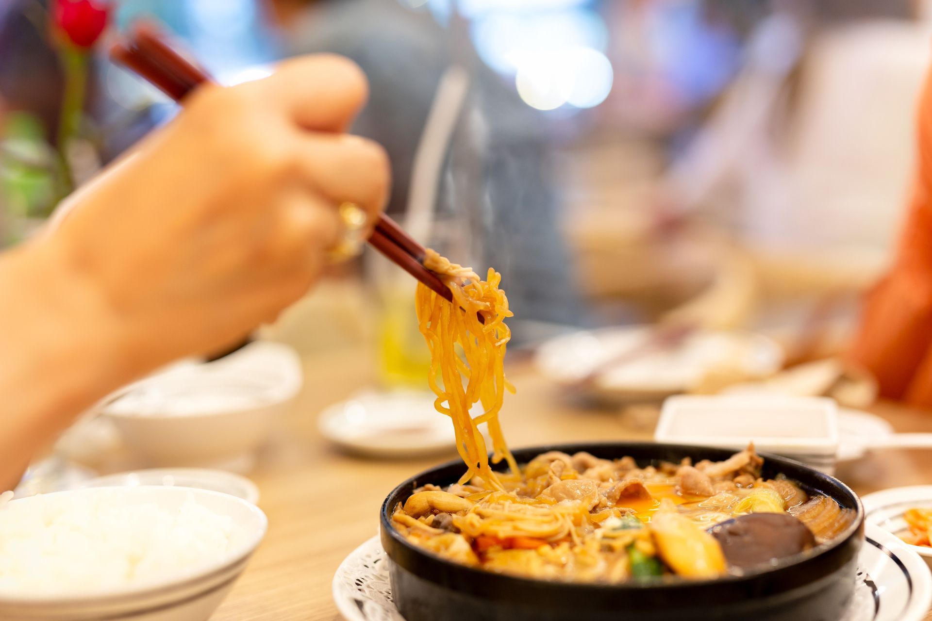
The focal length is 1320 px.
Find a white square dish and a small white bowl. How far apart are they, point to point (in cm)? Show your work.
White square dish: at (755, 425), depth ≈ 74.9 cm
Small white bowl: at (208, 408), depth ≈ 81.8 cm
Gap across the image ≈ 32.4 cm
Depth gap = 81.8 - 74.9 = 6.9 cm
Total distance = √(gap across the image² + depth gap²) = √(32.4² + 6.9²) = 33.1 cm
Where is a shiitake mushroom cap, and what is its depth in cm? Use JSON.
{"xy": [761, 538], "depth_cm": 52.5}
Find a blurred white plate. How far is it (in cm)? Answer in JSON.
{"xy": [655, 363], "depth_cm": 97.8}
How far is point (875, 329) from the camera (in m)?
1.018
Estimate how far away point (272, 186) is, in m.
0.479
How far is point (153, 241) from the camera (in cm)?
47.7
